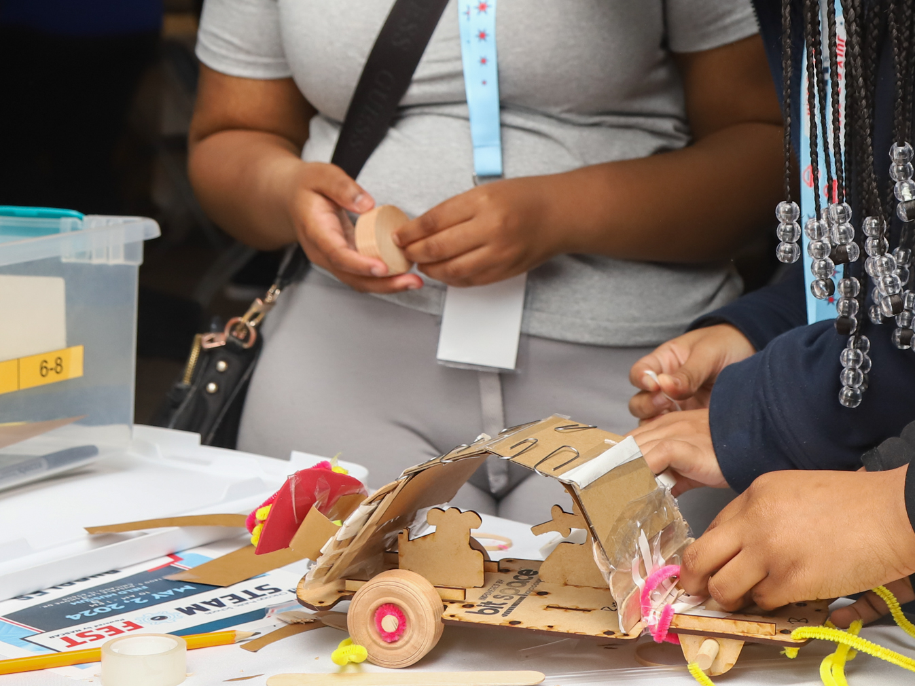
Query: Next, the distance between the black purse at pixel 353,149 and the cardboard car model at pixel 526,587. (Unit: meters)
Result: 0.61 m
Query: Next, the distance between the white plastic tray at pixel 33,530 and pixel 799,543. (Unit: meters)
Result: 0.52 m
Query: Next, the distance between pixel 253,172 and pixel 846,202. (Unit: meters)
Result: 0.68 m
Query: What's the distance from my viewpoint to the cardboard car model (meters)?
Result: 1.27 m
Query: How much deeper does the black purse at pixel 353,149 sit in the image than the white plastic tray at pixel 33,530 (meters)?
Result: 0.38 m
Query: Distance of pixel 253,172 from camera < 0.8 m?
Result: No
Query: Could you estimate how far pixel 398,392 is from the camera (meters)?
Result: 1.79 m
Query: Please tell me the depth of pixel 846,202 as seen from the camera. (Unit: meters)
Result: 1.32 m
